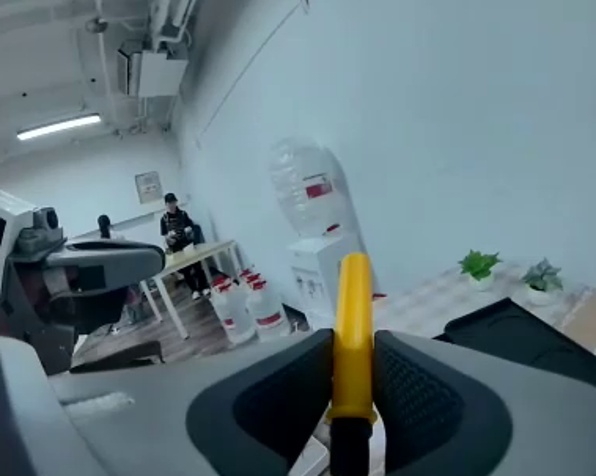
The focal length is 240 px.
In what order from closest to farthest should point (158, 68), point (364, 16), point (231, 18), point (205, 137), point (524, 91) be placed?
point (524, 91)
point (364, 16)
point (231, 18)
point (158, 68)
point (205, 137)

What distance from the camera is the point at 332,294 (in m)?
1.074

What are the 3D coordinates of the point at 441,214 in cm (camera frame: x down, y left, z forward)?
(-8.2, -51.2, 75.4)

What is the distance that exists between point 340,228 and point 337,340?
1068 mm

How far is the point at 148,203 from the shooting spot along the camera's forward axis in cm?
480.1

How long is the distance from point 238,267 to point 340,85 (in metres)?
2.633

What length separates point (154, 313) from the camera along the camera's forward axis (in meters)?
3.292

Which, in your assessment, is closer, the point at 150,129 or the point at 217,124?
the point at 217,124

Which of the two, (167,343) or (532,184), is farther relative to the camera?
(167,343)

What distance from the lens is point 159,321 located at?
319.8cm

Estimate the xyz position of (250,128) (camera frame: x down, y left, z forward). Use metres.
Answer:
(-0.844, 0.394, 1.789)

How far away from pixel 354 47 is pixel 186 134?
3730mm

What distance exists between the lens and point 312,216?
1114 mm

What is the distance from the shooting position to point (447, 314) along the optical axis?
0.450 meters

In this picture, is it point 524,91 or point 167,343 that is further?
point 167,343

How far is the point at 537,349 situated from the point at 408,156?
755 mm

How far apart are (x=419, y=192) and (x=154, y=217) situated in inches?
210.78

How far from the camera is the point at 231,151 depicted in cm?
224.6

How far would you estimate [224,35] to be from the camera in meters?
1.768

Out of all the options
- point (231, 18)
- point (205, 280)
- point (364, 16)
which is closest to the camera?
point (364, 16)

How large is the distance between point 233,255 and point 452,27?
3.050 m

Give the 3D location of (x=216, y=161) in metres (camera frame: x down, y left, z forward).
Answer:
(-0.878, 0.979, 2.755)

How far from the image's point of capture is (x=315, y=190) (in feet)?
3.519
